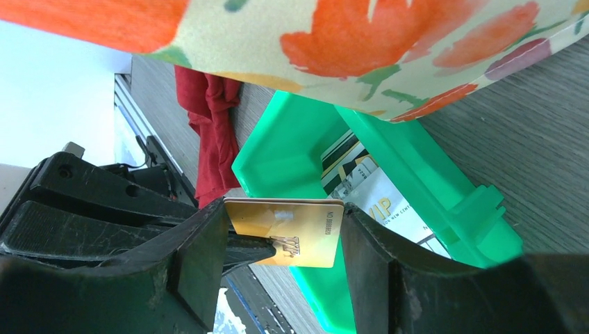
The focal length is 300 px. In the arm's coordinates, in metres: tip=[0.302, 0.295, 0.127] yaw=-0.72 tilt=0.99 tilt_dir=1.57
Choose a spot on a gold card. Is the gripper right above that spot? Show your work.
Gold card: pixel (301, 225)
Where the gripper would land: (374, 180)
Offset right in the image: about 0.007 m (measured in the arm's xy plane; from this camera angle, the point appears left of the landing spot)
Offset up in the image: about -0.009 m
Image right, in the arm's axes = (cos(yaw), sin(yaw)) = (cos(-0.72), sin(-0.72)) = (0.752, -0.659)
Image up, in the arm's axes = (-sin(yaw), cos(yaw)) = (0.659, 0.752)
Move = offset right * image right + offset up * image up = 0.007 * (0.752, -0.659) + (-0.009) * (0.659, 0.752) = (-0.001, -0.011) m
New position = tip + move = (0.302, 0.295) + (-0.001, -0.011) = (0.301, 0.284) m
Length of the move = sqrt((-0.001)^2 + (-0.011)^2) = 0.011 m
Lined up (within 0.02 m)? 0.011 < 0.02, so yes
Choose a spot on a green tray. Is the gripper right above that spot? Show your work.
Green tray: pixel (303, 123)
Where the gripper would land: (374, 180)
Offset right in the image: about -0.049 m
Offset up in the image: about 0.038 m
Image right, in the arm's axes = (cos(yaw), sin(yaw)) = (cos(-0.72), sin(-0.72)) = (0.752, -0.659)
Image up, in the arm's axes = (-sin(yaw), cos(yaw)) = (0.659, 0.752)
Move = offset right * image right + offset up * image up = -0.049 * (0.752, -0.659) + 0.038 * (0.659, 0.752) = (-0.012, 0.061) m
New position = tip + move = (0.302, 0.295) + (-0.012, 0.061) = (0.290, 0.356) m
Length of the move = sqrt((-0.012)^2 + 0.061^2) = 0.062 m
Lined up (within 0.02 m)? 0.062 >= 0.02, so no
